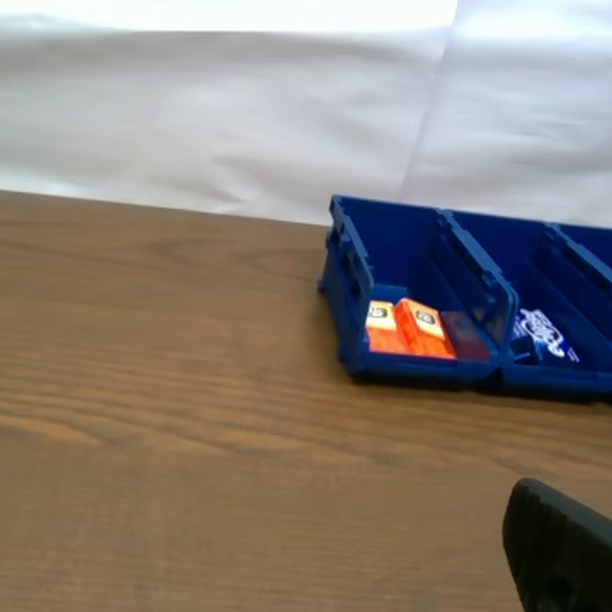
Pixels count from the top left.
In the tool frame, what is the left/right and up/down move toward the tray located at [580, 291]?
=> The alignment correction needed for the tray located at [580, 291] in the end effector's frame is 26.6 cm right and 10.4 cm down.
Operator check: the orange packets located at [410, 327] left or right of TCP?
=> Right, that's it.
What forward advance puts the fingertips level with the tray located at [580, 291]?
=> 32.6 cm from the fingertips.
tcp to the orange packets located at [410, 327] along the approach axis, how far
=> 29.2 cm along the approach axis.
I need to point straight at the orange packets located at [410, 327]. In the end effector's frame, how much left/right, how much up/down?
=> It's 12.6 cm right and 12.0 cm down in the gripper's frame.
